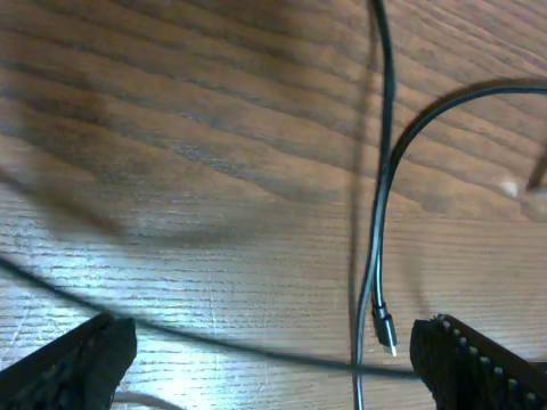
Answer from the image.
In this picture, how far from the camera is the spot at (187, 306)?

16.4 centimetres

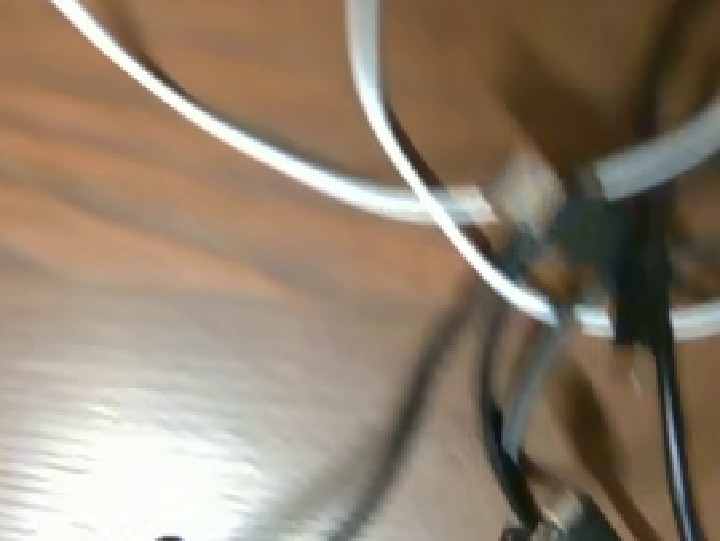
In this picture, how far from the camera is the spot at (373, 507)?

22.1 centimetres

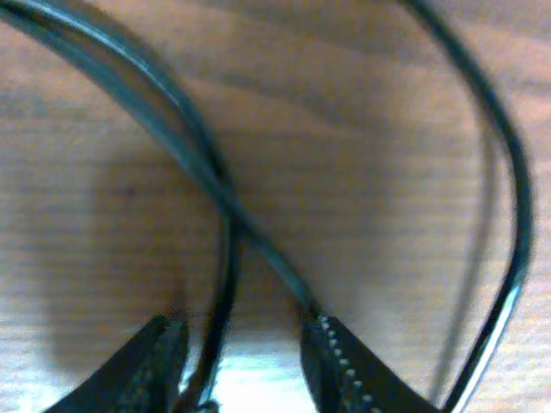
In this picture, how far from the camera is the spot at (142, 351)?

7.2 centimetres

